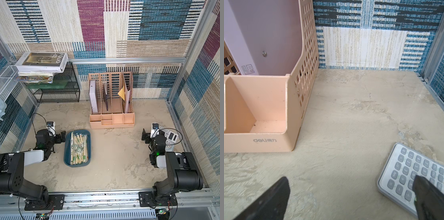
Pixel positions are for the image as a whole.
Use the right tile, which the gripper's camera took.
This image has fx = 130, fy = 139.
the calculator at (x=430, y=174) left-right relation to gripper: right
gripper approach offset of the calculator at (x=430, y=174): 72 millimetres
